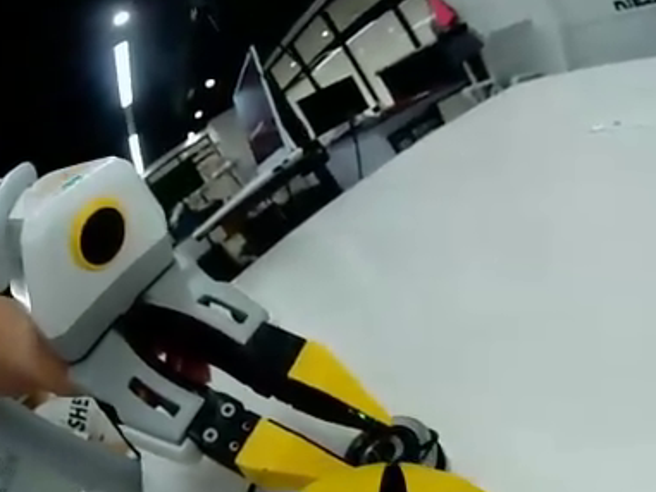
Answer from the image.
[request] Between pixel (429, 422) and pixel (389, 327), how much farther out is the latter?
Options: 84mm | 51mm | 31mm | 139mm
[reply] 84mm
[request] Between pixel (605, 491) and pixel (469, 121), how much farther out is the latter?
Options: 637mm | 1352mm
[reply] 637mm
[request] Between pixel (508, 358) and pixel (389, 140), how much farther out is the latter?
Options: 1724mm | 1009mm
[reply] 1724mm
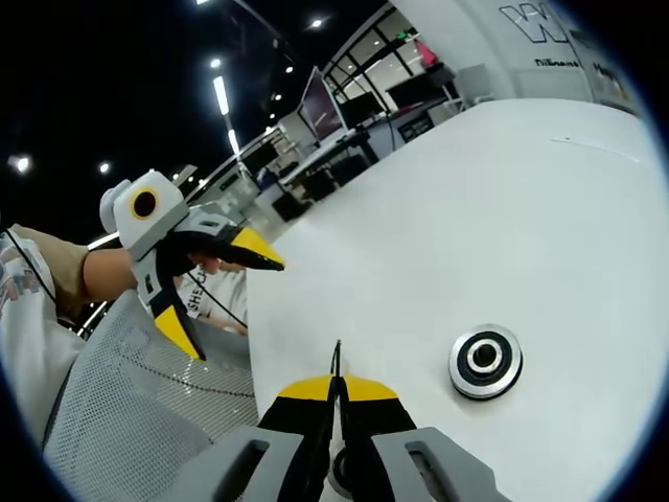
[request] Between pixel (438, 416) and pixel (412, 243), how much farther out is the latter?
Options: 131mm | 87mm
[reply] 131mm
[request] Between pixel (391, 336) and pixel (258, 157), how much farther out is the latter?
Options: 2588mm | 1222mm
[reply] 2588mm
